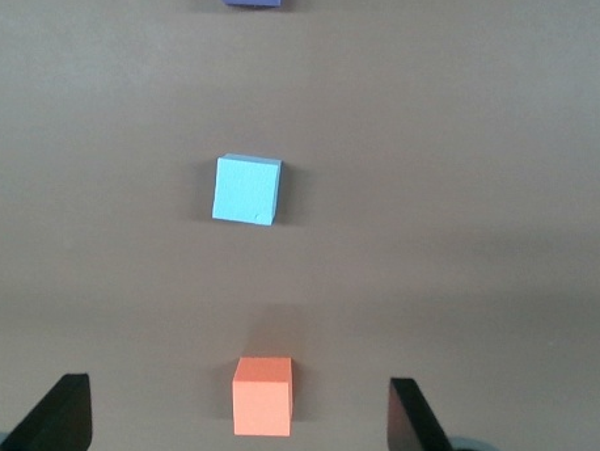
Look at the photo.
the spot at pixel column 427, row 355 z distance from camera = 58.5 cm
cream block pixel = No cream block visible
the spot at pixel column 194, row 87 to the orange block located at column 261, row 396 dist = 33.4 cm
